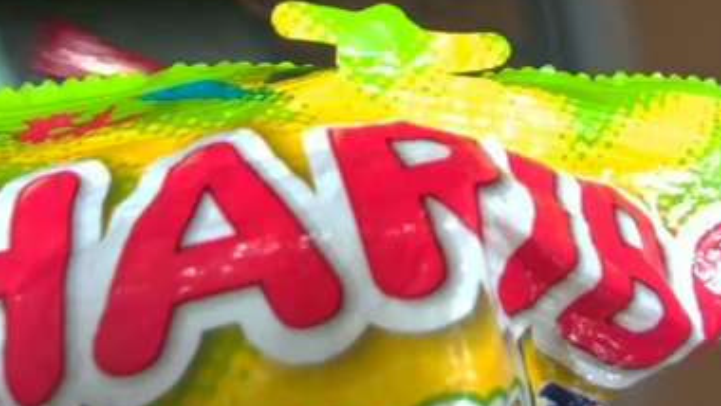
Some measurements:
Taking point (357,391) as the reference, how far behind it is point (537,18) in depth? A rough figure will do.
approx. 21 cm

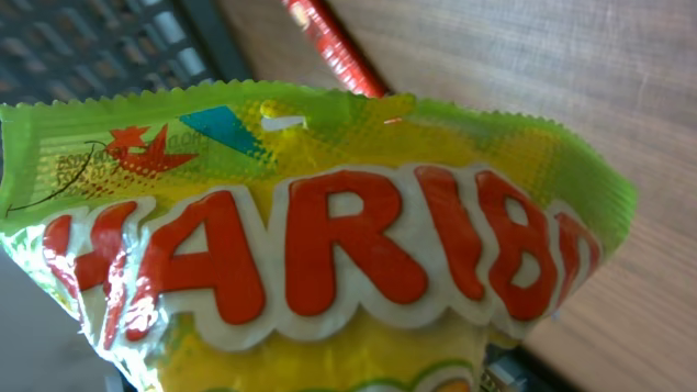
Taking point (541,43) as the reference, how far behind it is point (629,312) in depth? A rough figure will do.
approx. 6 cm

